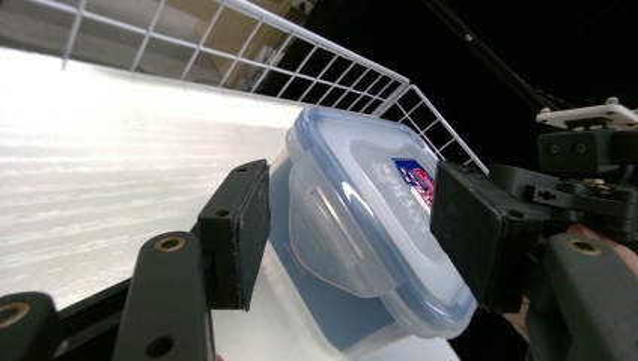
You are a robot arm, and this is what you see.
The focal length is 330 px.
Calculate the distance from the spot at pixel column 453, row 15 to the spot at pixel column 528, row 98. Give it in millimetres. About 386mm.
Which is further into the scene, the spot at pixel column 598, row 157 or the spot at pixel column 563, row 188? The spot at pixel column 598, row 157.
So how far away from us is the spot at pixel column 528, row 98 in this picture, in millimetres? About 1022mm.
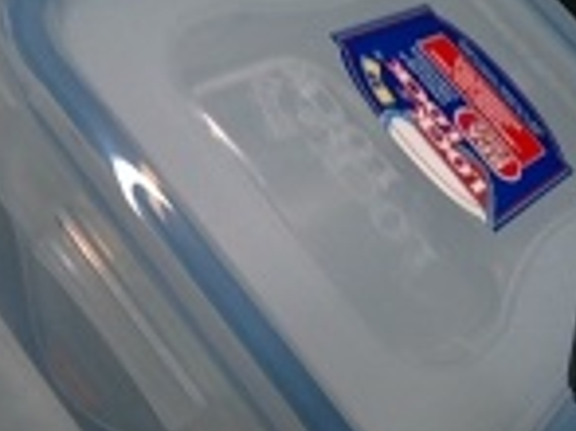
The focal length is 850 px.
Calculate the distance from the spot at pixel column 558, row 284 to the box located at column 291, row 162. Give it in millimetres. About 44mm.
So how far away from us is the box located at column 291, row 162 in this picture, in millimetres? About 106mm.
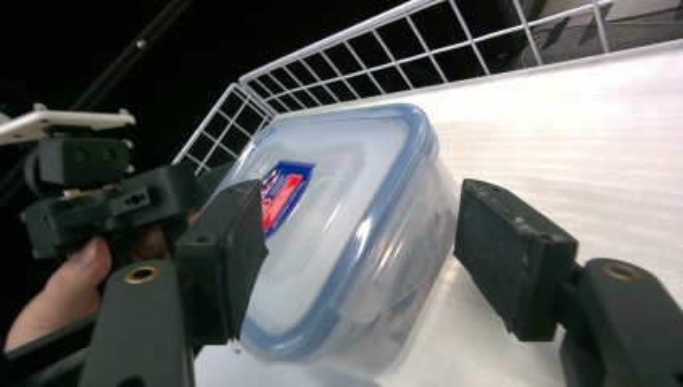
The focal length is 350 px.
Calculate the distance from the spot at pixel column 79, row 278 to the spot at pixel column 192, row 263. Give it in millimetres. About 160mm.
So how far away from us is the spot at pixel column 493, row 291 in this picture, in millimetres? About 85mm.
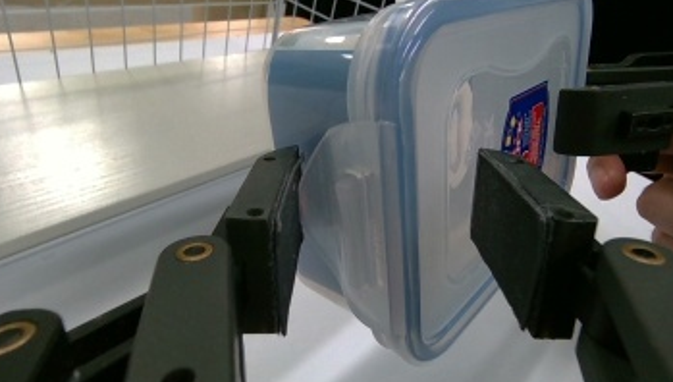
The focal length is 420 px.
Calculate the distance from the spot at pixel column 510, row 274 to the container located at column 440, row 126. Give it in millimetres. About 38mm.
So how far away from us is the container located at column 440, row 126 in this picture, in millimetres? About 100mm.
